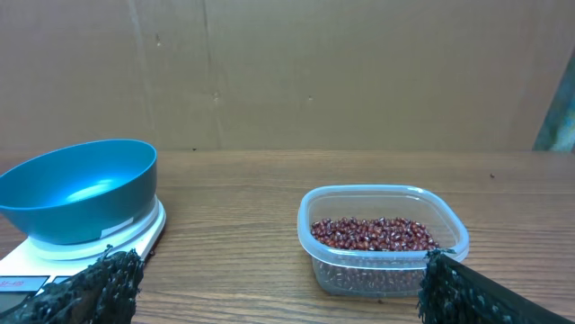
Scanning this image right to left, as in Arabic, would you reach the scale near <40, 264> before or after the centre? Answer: After
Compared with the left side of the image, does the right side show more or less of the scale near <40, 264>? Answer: Less
